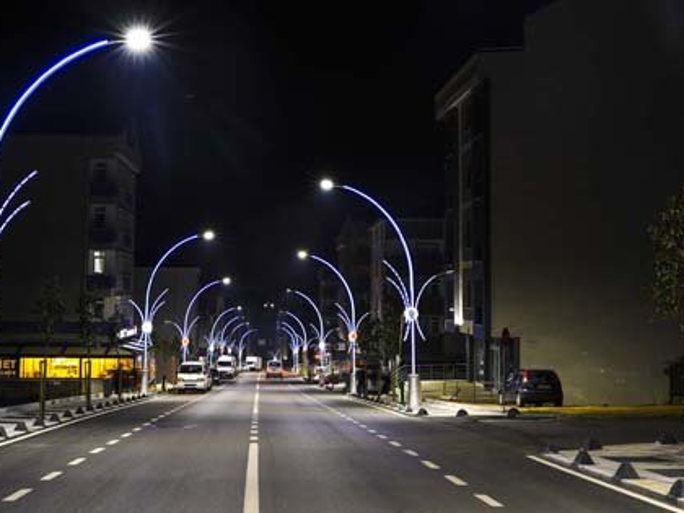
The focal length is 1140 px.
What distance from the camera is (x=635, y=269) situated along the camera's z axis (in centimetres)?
5813

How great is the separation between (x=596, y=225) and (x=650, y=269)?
136 inches

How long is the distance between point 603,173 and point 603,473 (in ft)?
133

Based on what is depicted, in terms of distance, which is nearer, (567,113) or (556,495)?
(556,495)

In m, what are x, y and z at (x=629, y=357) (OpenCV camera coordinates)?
(14.36, 5.05, 57.90)

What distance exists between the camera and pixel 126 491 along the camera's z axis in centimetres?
1557

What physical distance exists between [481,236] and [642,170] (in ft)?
30.5

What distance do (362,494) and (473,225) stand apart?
49457 millimetres

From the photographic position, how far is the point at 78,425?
33.2 metres

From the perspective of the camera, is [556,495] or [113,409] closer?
[556,495]

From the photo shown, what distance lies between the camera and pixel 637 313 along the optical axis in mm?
58105

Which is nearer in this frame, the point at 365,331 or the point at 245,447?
the point at 245,447

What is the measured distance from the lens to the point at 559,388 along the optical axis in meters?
49.5

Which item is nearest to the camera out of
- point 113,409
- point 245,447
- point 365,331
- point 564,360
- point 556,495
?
point 556,495

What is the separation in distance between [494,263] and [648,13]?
15.0 m

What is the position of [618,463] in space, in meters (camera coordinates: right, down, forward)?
(5.09, 3.82, 21.37)

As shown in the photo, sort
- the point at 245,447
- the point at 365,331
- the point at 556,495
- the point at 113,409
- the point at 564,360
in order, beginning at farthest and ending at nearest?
the point at 365,331 > the point at 564,360 > the point at 113,409 > the point at 245,447 > the point at 556,495

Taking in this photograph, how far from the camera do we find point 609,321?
190ft

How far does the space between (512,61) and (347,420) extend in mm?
27871

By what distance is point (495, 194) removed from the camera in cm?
5881

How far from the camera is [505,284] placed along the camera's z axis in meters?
58.8

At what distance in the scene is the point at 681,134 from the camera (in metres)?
58.2

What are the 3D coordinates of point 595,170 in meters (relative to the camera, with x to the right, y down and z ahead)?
(12.69, -4.33, 57.97)
